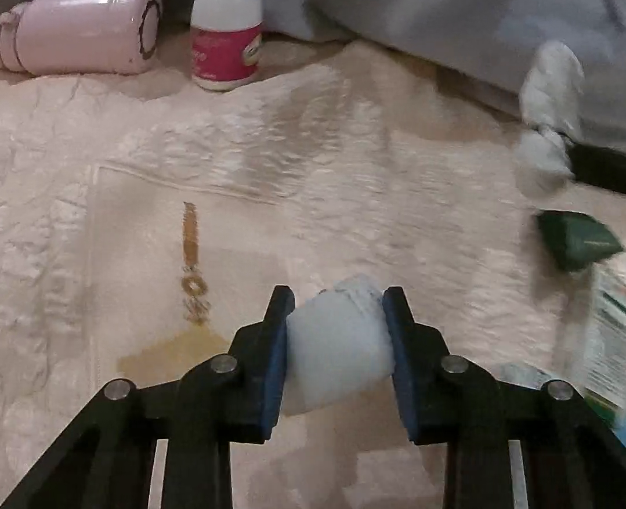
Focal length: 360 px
Report the depth value at the point at column 160, row 199.
=> 16.8 centimetres.
I want to know how far the point at column 448, row 38 is from the camera.
=> 20.0 centimetres.
Is the camera closer to the point at column 622, row 106 than to the point at column 467, row 393? (yes/no)
=> No.
What distance is the point at column 516, row 397 from the camera at?
=> 6.7 centimetres.
Please give distance of the point at column 602, row 296 from the point at column 448, row 38.
=> 20.5 centimetres.
Checking: how far is the point at column 602, row 296 from my camera right now?
=> 17.4 centimetres.
